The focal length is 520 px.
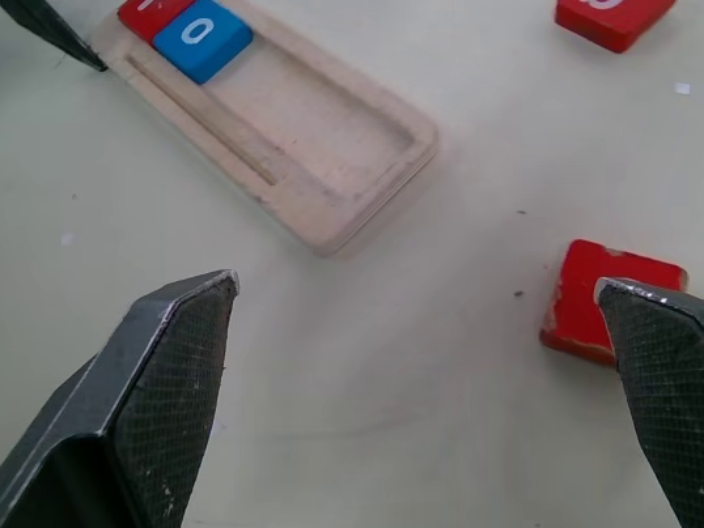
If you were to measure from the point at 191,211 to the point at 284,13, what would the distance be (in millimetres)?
105

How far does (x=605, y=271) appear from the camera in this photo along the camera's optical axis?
0.455ft

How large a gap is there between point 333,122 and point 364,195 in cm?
3.6

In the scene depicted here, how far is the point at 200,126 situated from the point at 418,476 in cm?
14.7

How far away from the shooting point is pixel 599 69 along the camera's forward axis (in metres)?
0.179

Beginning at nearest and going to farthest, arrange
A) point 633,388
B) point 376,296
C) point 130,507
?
point 130,507, point 633,388, point 376,296

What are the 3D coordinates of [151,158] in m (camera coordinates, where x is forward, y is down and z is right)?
(0.199, -0.041, -0.078)

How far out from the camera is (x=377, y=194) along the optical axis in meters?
0.174

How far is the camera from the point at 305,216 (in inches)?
6.80

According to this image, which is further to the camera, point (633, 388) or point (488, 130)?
point (488, 130)

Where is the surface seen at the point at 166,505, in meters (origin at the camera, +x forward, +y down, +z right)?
(0.067, 0.032, -0.025)

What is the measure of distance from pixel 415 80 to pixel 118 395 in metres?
0.167

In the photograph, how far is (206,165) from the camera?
7.61 inches

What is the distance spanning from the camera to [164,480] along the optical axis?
6.7 centimetres

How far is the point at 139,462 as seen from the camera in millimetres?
61

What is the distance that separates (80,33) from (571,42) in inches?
8.59

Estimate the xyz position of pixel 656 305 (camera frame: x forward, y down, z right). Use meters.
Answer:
(0.083, 0.007, 0.049)

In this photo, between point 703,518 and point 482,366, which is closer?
point 703,518

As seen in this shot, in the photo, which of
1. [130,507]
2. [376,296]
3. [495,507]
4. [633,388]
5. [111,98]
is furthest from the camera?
[111,98]

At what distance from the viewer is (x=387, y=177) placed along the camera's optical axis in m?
0.176

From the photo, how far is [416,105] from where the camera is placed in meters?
0.189

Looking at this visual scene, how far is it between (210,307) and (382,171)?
0.104m

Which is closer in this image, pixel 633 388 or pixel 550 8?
pixel 633 388
